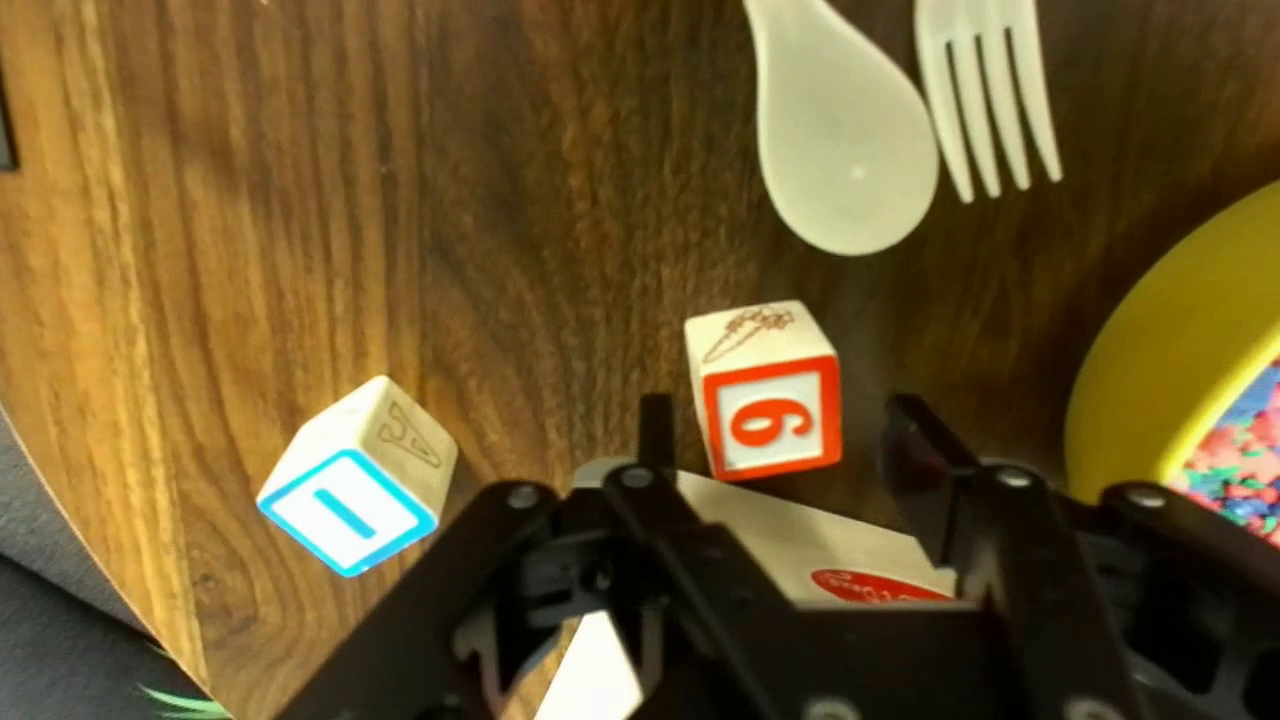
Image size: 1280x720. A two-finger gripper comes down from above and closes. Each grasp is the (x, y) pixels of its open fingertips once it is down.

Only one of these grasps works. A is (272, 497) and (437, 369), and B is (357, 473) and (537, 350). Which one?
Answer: A

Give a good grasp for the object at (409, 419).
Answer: [[201, 435], [529, 488]]

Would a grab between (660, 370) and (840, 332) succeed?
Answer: Yes

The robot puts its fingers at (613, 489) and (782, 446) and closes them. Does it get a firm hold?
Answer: No

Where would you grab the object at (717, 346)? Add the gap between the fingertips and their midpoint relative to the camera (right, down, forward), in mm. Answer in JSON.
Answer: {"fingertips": [[649, 389], [856, 353]], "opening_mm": 52, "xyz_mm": [27, 2, 183]}

